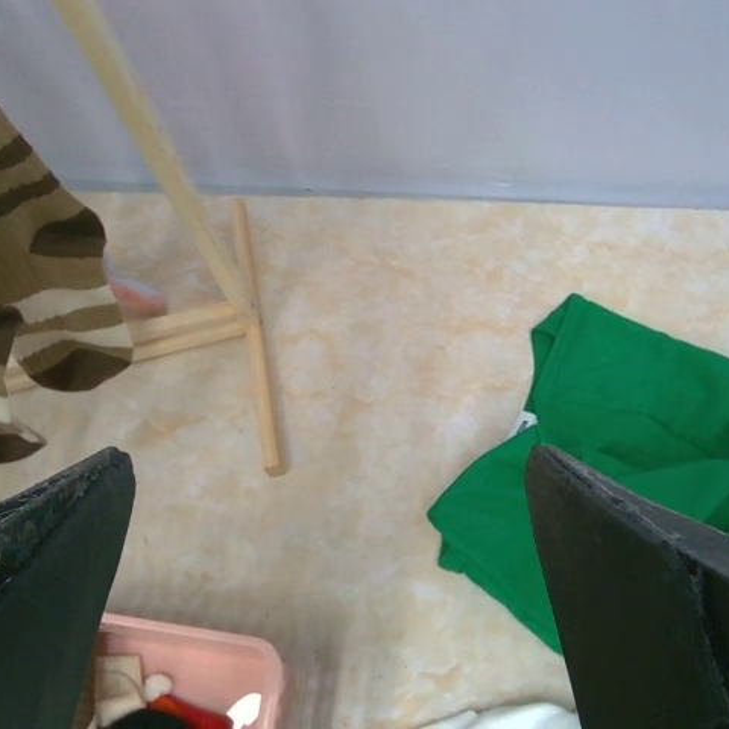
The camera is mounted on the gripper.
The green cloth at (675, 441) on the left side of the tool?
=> no
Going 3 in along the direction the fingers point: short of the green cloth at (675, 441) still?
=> yes
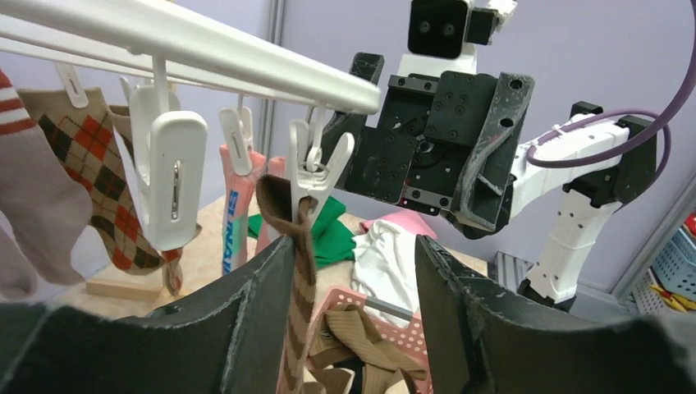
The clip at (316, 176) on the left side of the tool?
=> yes
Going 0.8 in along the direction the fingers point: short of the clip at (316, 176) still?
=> yes
